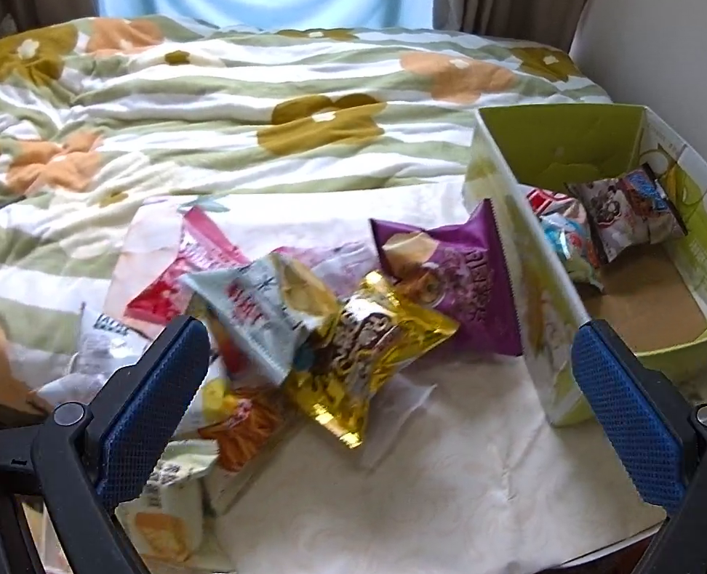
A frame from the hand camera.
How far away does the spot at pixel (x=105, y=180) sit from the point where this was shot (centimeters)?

82.1cm

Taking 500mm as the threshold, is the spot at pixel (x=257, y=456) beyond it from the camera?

no

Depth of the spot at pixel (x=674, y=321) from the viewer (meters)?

0.414m

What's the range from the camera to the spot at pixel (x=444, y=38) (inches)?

48.8in

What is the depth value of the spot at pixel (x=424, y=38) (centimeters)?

122.6cm

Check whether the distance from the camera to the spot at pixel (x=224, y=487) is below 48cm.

yes

